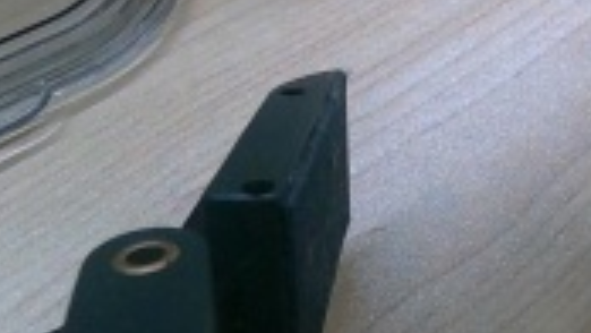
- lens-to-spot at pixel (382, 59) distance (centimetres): 13.2
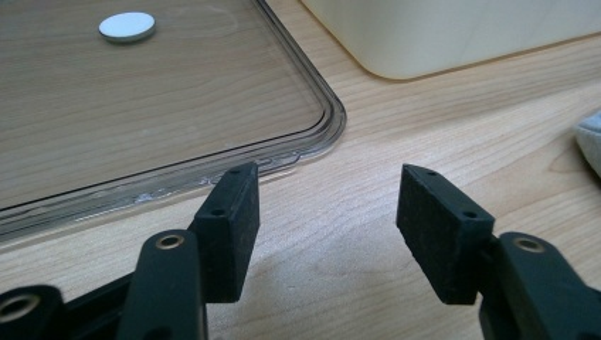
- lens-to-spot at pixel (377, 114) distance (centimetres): 17.2
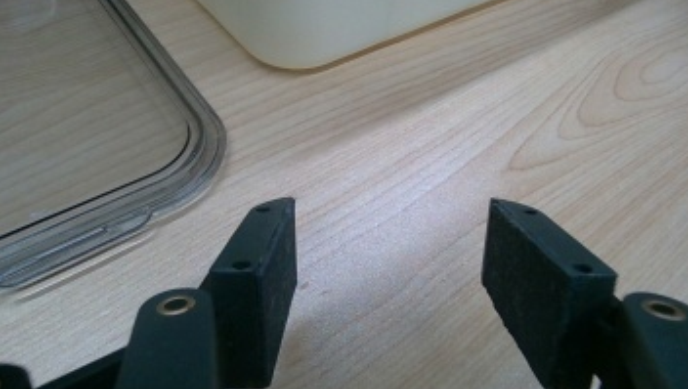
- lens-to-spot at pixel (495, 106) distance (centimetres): 17.8
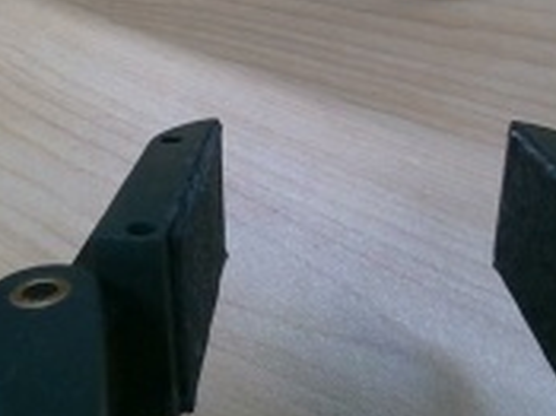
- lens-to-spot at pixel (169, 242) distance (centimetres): 7.4
